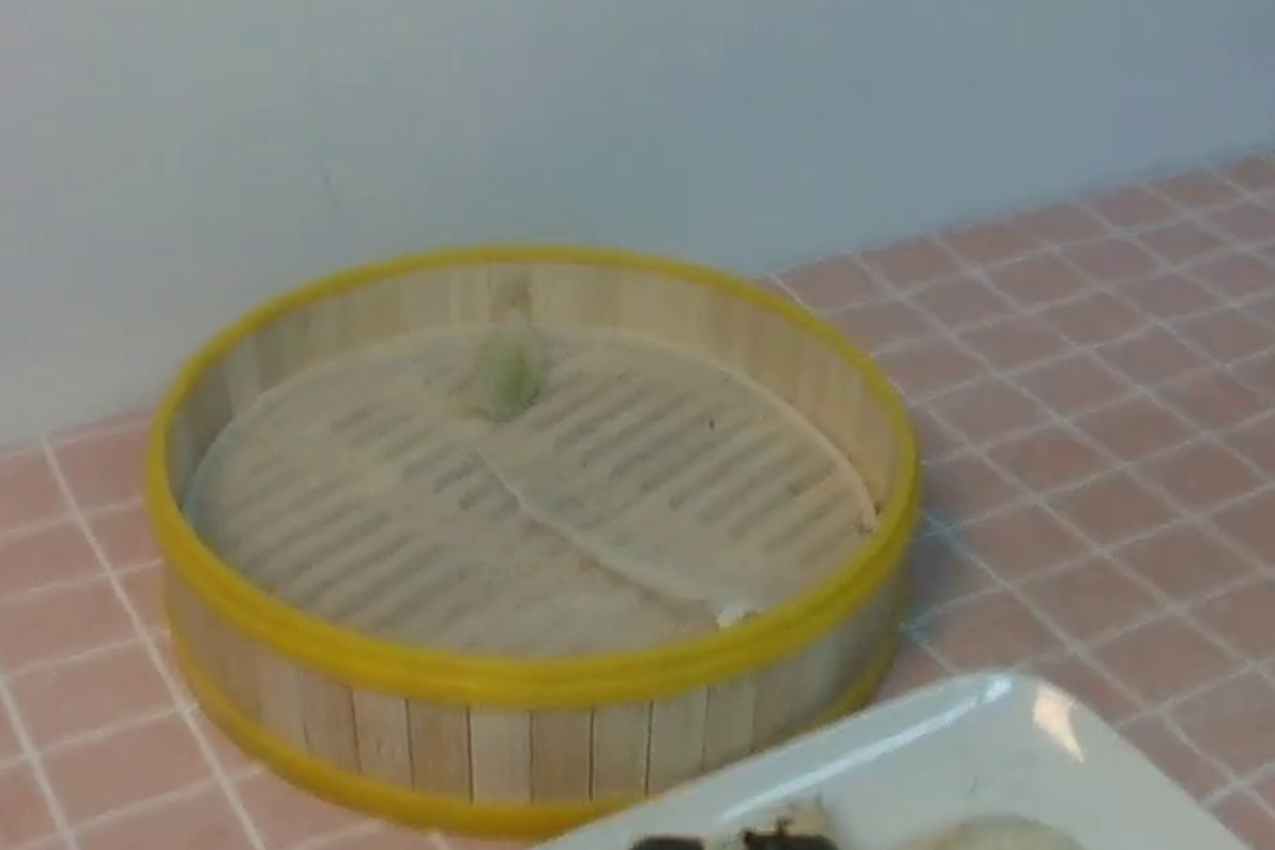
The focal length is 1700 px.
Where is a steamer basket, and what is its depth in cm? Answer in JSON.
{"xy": [756, 475], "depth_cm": 63.2}
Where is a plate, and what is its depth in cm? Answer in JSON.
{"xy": [983, 745], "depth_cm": 55.5}
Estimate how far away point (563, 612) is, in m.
0.553
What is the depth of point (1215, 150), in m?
0.977
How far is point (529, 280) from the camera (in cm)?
68.7
